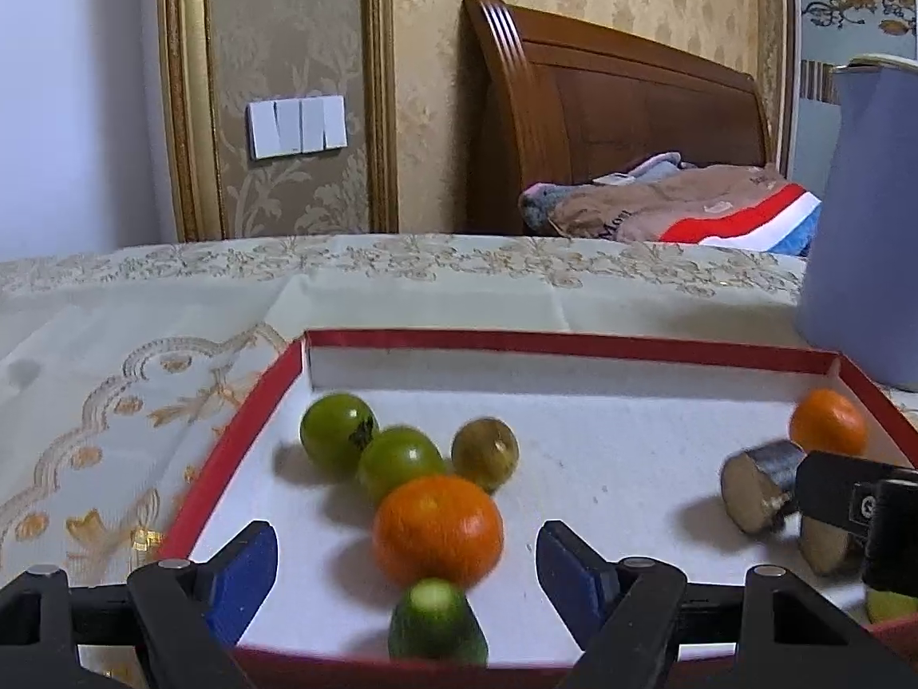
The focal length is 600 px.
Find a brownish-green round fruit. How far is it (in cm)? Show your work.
Location: (486, 450)
Edges: (456, 434), (515, 468)
Apparent span = sqrt((515 - 456)**2 + (468 - 434)**2) = 68 px
Real span ~ 2.8 cm
Distance from the camera = focal length * real span / apparent span = 600 * 2.8 / 68 = 24.7 cm
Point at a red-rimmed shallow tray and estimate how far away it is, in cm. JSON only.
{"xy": [628, 429], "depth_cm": 28.4}
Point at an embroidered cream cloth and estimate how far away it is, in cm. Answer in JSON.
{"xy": [38, 410], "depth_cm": 30.8}
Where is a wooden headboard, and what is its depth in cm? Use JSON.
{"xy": [583, 100], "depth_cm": 122.9}
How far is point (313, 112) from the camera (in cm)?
88.0
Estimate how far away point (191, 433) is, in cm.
28.1
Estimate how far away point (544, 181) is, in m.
1.15
